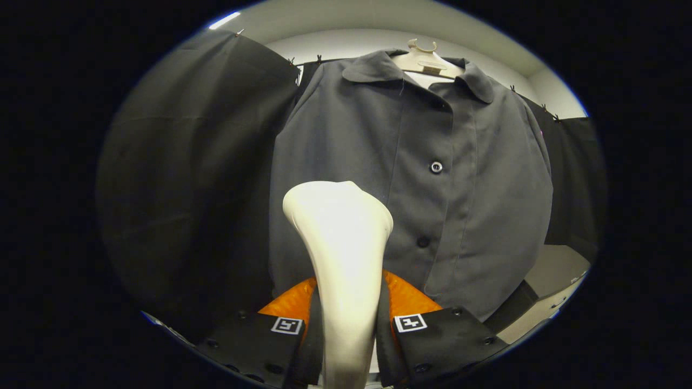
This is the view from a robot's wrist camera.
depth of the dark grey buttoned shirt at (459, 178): 17.9 centimeters
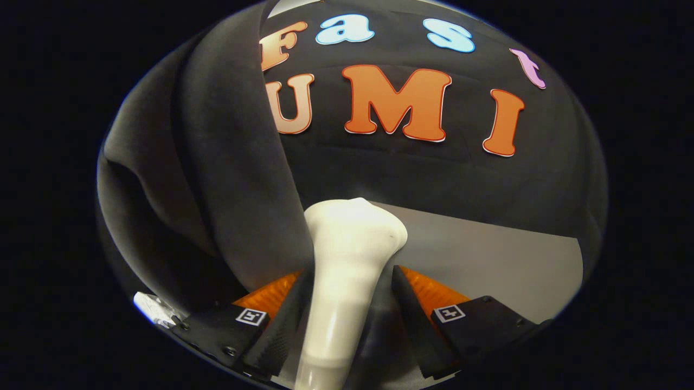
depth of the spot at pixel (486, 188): 69.9 centimeters
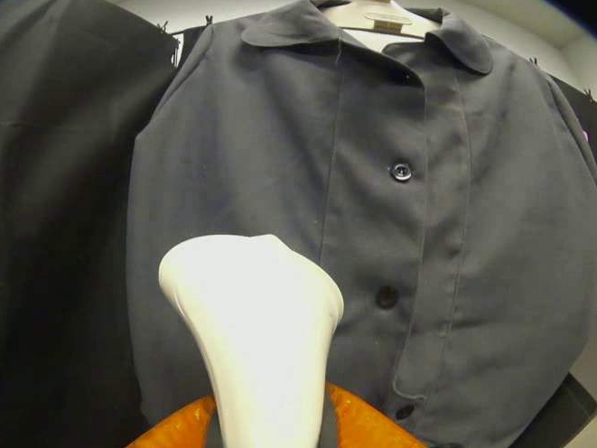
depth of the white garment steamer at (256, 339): 10.6 centimeters
